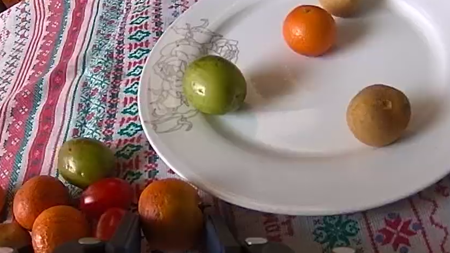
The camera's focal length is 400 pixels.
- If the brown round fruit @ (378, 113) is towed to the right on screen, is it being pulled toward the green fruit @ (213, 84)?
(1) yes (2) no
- (2)
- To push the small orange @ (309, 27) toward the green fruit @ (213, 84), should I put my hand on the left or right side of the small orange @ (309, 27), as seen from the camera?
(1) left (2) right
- (2)
